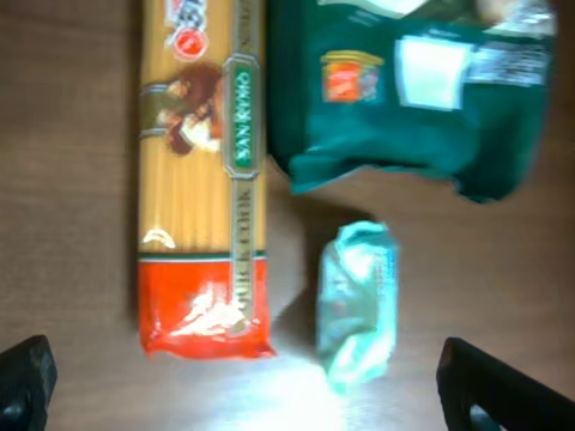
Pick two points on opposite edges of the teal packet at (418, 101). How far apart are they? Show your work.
Physical size ≈ 19.6 cm
Endpoints: (267, 101), (546, 101)
Size in pixels = 546 - 267 = 279 px
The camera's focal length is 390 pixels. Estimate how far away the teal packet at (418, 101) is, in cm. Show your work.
Distance from the camera = focal length · physical size / size in pixels = 390 · 19.6 / 279 = 27.4 cm
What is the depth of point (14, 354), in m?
0.080
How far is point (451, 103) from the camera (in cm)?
28.0
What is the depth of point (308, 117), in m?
0.229
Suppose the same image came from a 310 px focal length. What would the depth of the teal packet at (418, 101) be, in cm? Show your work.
Distance from the camera = focal length · physical size / size in pixels = 310 · 19.6 / 279 = 21.8 cm
